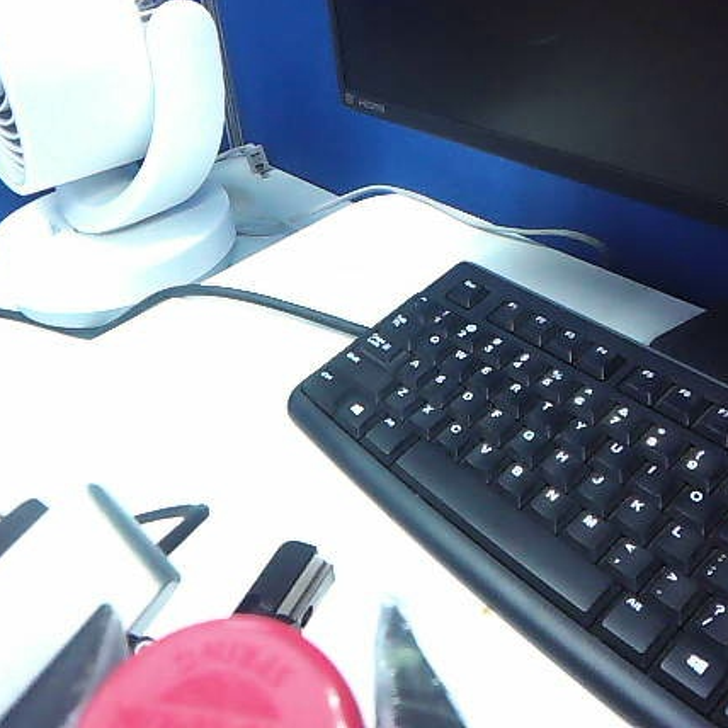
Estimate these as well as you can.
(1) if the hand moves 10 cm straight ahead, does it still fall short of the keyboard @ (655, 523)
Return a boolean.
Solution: True
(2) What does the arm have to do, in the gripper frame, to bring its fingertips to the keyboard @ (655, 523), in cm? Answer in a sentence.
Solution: Shift 14.5 cm right, 16.0 cm down and 17.1 cm forward.
